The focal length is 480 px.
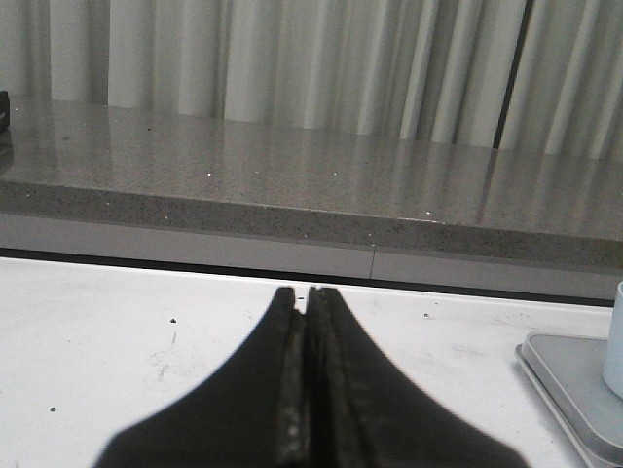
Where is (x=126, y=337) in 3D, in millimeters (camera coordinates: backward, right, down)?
(-453, -175, 118)

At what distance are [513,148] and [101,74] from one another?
3.046ft

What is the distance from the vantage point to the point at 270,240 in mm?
589

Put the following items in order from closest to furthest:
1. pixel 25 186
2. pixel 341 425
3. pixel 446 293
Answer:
pixel 341 425 → pixel 25 186 → pixel 446 293

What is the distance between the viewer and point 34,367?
400 millimetres

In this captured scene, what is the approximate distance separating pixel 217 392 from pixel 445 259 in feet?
1.86

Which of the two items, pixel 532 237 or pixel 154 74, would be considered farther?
pixel 154 74

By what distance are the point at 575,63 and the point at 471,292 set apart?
0.65m

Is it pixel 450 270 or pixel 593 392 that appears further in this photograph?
pixel 450 270

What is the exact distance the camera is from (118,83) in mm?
1027

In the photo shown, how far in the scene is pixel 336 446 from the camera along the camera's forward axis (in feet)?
0.22

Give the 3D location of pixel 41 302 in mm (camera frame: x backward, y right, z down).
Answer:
(-494, -278, 93)

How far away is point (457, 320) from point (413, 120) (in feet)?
1.91

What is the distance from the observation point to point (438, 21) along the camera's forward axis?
3.274ft

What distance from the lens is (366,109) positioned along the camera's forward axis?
40.25 inches

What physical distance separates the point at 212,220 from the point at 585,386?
0.41 meters

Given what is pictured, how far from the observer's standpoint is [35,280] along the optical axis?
0.54 meters

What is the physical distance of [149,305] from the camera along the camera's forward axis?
0.51m

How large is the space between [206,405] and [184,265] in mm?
552

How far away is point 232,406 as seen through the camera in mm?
67

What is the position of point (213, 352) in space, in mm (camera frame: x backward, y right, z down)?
(-445, -92, 130)

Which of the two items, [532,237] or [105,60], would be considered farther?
[105,60]

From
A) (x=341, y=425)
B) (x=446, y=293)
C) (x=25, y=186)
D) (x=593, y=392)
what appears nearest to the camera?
(x=341, y=425)
